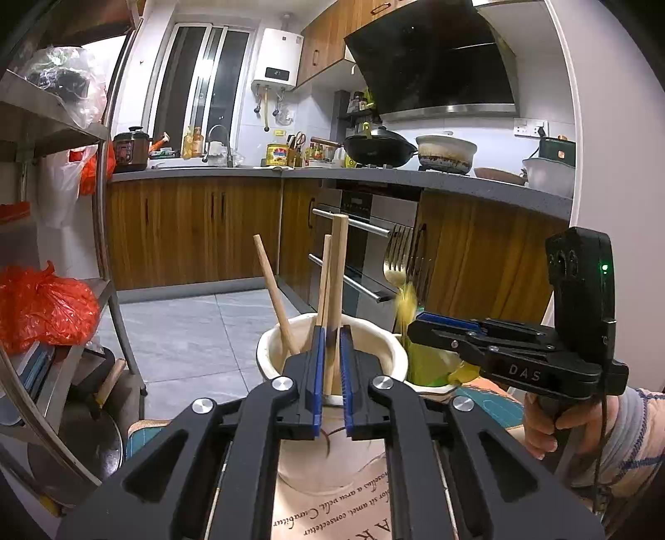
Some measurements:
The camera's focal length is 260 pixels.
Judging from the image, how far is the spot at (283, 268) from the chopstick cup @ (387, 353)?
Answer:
1.49m.
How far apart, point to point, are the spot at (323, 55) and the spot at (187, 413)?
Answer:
1.92m.
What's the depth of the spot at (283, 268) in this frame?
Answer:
1.60m.
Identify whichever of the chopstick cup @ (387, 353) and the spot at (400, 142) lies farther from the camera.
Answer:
The spot at (400, 142).
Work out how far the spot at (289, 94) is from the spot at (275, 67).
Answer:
0.29m.
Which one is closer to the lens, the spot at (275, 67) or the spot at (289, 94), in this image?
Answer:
The spot at (275, 67).
